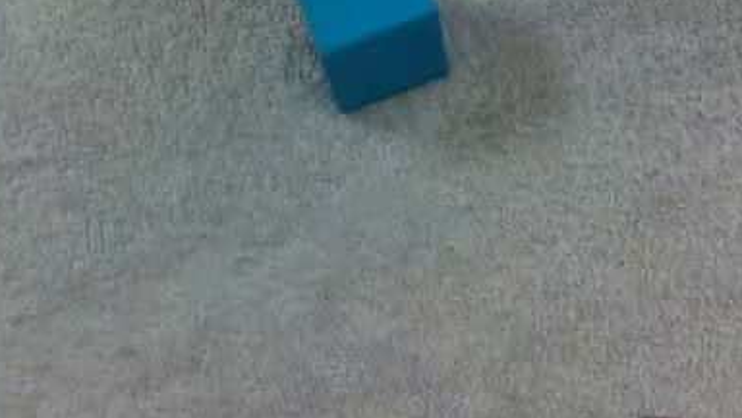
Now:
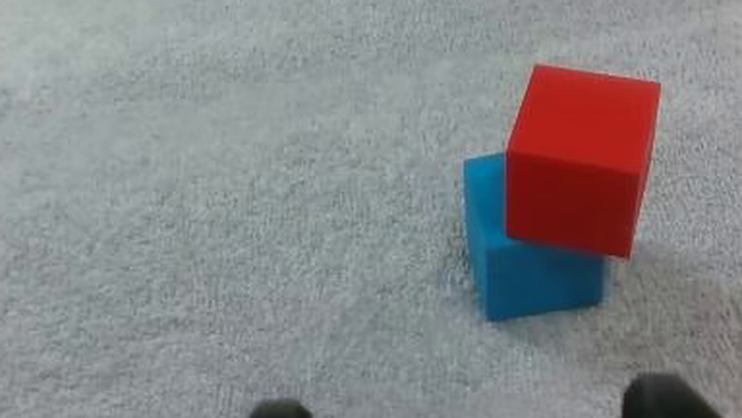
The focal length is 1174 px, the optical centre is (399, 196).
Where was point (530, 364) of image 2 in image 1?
[389, 151]
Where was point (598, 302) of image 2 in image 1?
[446, 75]
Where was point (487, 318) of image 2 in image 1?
[341, 110]
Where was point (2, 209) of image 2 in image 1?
out of view
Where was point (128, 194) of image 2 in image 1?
out of view
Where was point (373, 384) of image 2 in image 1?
[240, 196]
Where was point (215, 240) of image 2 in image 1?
[50, 66]
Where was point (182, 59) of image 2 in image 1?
out of view
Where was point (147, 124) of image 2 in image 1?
out of view
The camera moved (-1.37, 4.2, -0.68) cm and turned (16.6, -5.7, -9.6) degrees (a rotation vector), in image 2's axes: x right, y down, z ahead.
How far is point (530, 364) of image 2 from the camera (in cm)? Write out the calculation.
Match in image 1: (389, 151)
Lens distortion: small
With the camera's turn undone = (389, 151) rotated by (-16.6, 5.7, 9.6) degrees = (486, 506)
Shift in y = 506 - 364 = 142 px
Pixels from centre = 506 - 196 = 310 px
Depth = (focal length * move down - pixels from centre * move ahead) / shift = (1174 * 4.2 - 310 * (-0.68)) / 142 = (4930.8 - (-210.8)) / 142 = 5141.6 / 142 = 36.2 cm
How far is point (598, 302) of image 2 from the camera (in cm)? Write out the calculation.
Match in image 1: (446, 75)
Lens distortion: small
With the camera's turn undone = (446, 75) rotated by (-16.6, 5.7, 9.6) degrees = (557, 437)
Shift in y = 437 - 302 = 135 px
Pixels from centre = 437 - 196 = 241 px
Depth = (focal length * move down - pixels from centre * move ahead) / shift = (1174 * 4.2 - 241 * (-0.68)) / 135 = (4930.8 - (-163.88)) / 135 = 5094.68 / 135 = 37.7 cm
